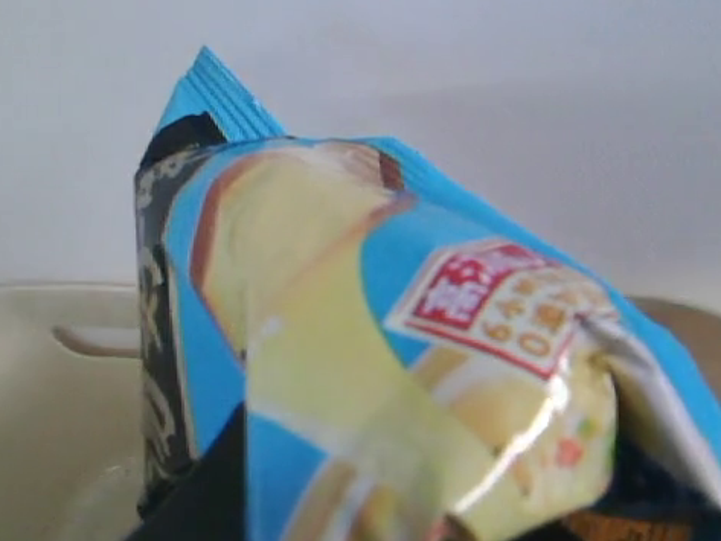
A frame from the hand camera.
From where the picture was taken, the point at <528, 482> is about 7.7 centimetres away.
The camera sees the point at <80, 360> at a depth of 37.2 centimetres.
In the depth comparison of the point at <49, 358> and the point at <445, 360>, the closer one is the point at <445, 360>.
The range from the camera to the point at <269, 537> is 8.1 centimetres.
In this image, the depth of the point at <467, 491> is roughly 7.6 centimetres.
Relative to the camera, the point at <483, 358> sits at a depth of 8.1 centimetres.
